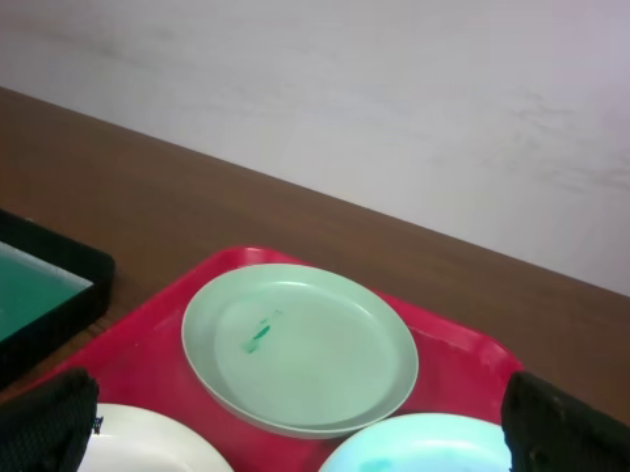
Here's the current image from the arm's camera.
Operator: Find the depth of the tray at (163, 315).
Robot: Around 35.0 cm.
Operator: Find the depth of the surface at (341, 312).
Robot: Around 40.5 cm.
Operator: Find the depth of the surface at (124, 340).
Robot: Around 31.4 cm.
Operator: Find the depth of the surface at (145, 228).
Robot: Around 47.3 cm.
Operator: Find the depth of the surface at (324, 36).
Robot: Around 57.9 cm.
Operator: Find the depth of the surface at (383, 252).
Robot: Around 54.2 cm.
Operator: Which is more close to camera, the surface at (11, 357) or the surface at (456, 156)?
Robot: That's the surface at (11, 357).
Operator: Calculate the distance from the tray at (163, 315) to the surface at (11, 357).
Robot: About 11.2 cm apart.
